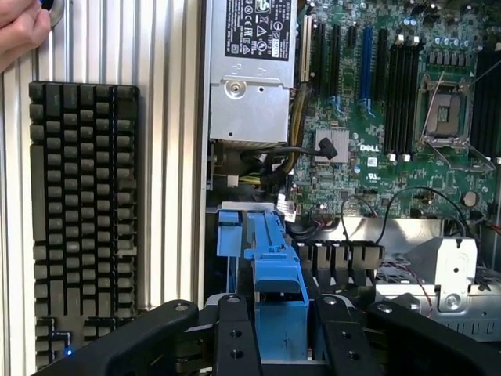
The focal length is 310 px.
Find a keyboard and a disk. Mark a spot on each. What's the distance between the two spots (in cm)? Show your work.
Keyboard: at (81, 211), depth: about 37.1 cm
Disk: at (278, 301), depth: about 11.7 cm
Offset in the image plane: about 21.6 cm
Depth offset = 37.1 - 11.7 = 25.4 cm
Distance = sqrt(offset in the image plane^2 + depth offset^2) = sqrt(21.6^2 + 25.4^2) = 33.3 cm
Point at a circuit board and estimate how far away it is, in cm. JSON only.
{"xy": [362, 127], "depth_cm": 40.8}
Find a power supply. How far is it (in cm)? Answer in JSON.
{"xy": [250, 95], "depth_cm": 24.4}
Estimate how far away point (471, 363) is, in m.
0.076
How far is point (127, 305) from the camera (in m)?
0.385
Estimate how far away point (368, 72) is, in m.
0.394
